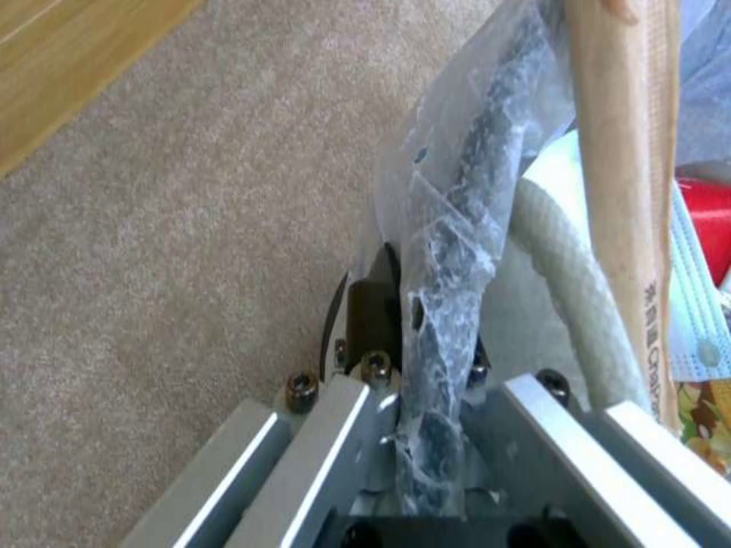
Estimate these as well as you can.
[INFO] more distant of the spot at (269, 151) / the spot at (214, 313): The spot at (269, 151).
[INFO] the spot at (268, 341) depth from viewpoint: 38 centimetres.
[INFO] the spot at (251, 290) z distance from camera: 39 centimetres.
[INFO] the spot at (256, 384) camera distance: 36 centimetres.
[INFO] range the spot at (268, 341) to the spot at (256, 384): 3 centimetres.
